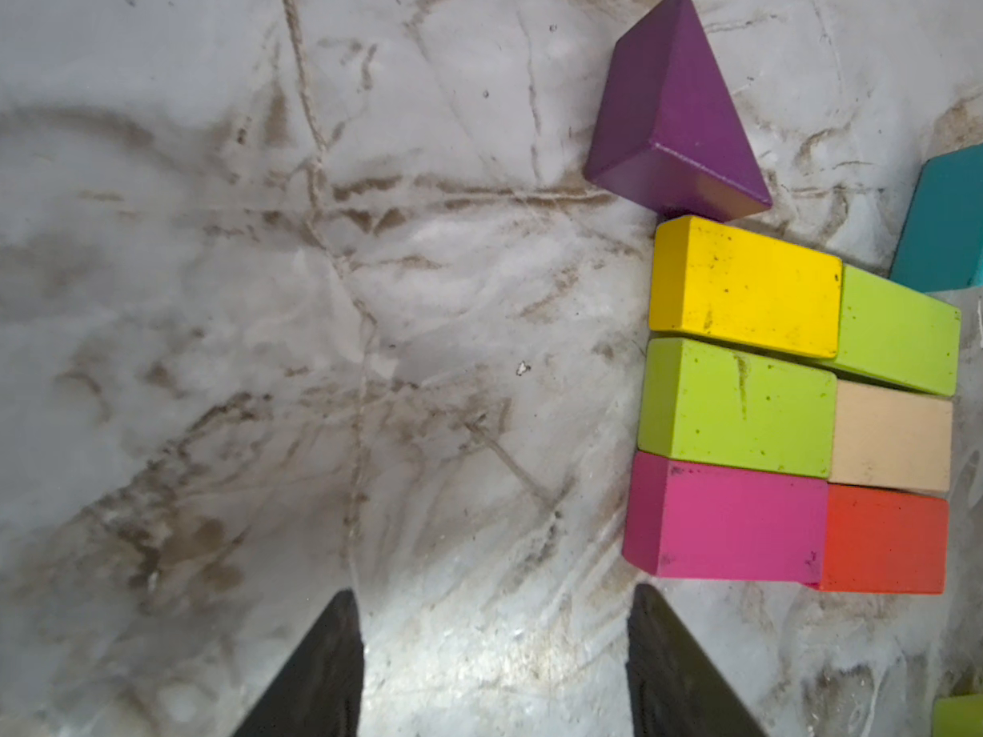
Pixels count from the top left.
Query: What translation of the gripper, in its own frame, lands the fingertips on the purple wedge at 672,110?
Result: Right 4.2 cm, up 6.9 cm and forward 7.1 cm.
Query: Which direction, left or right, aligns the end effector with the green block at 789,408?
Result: Right.
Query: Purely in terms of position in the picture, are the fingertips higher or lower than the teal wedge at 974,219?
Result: Lower.
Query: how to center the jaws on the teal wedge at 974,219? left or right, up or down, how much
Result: Right 16.1 cm and up 3.1 cm.
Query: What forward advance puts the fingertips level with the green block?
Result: 6.6 cm.
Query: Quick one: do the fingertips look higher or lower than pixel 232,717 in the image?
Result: Higher.
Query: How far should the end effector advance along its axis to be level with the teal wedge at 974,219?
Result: 11.2 cm.
